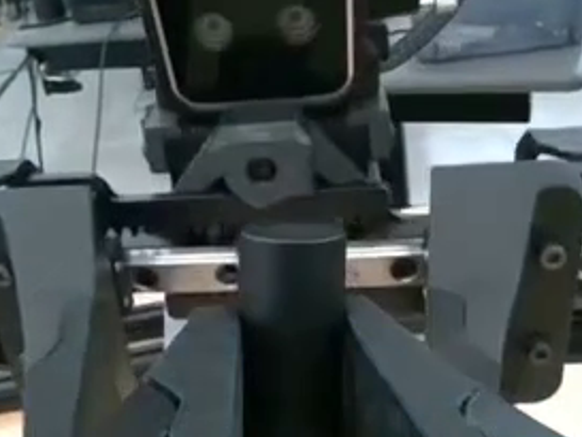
> Distance of the surface at column 233, row 378 from camera < 5 centimeters? (yes/no)
no
> In three-dimensional space, how far apart are the surface at column 357, row 107 and the surface at column 233, row 378? Answer in centimetres. Roughly is fine. Answer in a sentence.
From the surface at column 357, row 107 to the surface at column 233, row 378 it is 10 centimeters.
> How far is the surface at column 531, row 342 from me, looking through this camera? Answer in centimetres. Roughly is fine. Answer in a sentence.
The estimated depth of the surface at column 531, row 342 from the camera is 15 centimeters.
> depth from camera for the surface at column 54, row 235
Answer in centimetres. Roughly is fine. Answer in a sentence.
The surface at column 54, row 235 has a depth from the camera of 14 centimeters.
